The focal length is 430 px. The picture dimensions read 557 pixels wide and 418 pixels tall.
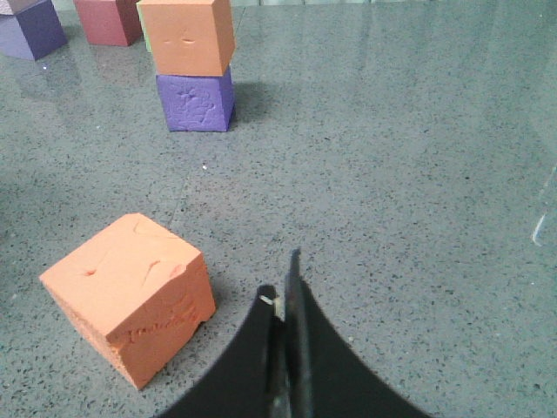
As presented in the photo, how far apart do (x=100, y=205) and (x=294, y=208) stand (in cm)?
16.0

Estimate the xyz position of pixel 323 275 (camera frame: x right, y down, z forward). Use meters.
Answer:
(0.033, 0.052, 0.293)

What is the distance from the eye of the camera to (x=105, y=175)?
0.38m

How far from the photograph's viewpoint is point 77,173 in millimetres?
388

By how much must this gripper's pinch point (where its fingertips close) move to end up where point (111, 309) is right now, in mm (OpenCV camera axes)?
(-83, 22, 95)

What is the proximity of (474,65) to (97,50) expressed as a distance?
47.8 centimetres

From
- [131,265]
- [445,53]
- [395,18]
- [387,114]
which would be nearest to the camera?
[131,265]

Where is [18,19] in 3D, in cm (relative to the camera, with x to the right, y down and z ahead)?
(-31.6, -22.0, 53.0)

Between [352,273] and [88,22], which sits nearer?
[352,273]

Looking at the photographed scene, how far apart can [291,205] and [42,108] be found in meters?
0.32

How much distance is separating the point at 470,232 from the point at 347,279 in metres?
0.10

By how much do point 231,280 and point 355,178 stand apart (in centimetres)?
14.3

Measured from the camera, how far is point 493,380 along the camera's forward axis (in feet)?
0.78

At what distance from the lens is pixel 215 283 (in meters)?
0.29

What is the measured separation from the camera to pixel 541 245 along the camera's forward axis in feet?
1.00

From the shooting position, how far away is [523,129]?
0.41 metres

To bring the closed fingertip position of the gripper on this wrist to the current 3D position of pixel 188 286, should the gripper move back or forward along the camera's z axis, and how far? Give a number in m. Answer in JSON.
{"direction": "forward", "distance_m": 0.122}

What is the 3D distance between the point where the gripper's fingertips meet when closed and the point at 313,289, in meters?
0.17

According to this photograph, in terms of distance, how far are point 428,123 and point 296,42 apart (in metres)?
0.24

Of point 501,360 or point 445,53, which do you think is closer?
point 501,360

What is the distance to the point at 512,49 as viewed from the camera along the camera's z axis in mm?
530

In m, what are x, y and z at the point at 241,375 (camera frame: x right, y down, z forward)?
(-0.006, 0.030, 0.073)

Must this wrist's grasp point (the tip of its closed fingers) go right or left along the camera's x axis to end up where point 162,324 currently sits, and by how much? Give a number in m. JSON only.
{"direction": "left", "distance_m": 0.064}

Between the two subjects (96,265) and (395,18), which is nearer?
(96,265)

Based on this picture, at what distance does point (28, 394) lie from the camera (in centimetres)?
24.3

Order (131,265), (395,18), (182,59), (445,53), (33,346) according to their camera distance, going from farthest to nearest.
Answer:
(395,18) → (445,53) → (182,59) → (33,346) → (131,265)

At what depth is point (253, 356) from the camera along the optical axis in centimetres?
7.9
